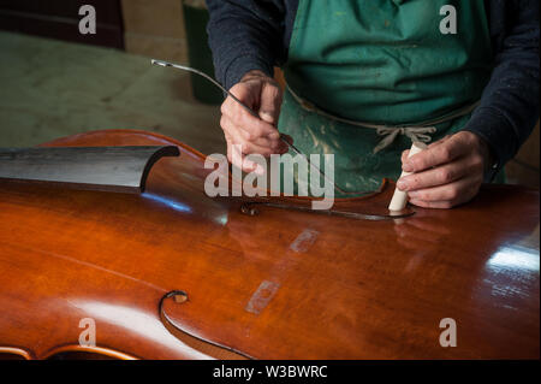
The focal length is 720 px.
Which object, the spot at pixel (303, 289) or the spot at pixel (307, 216), has more distance to the camera?
=> spot at pixel (307, 216)
Tell me the distance from the camera to the curved metal tool at (255, 114). In inches, please.
=> 32.4
Compared with the spot at pixel (16, 311), is the spot at pixel (285, 161) farther from the camera?
=> yes
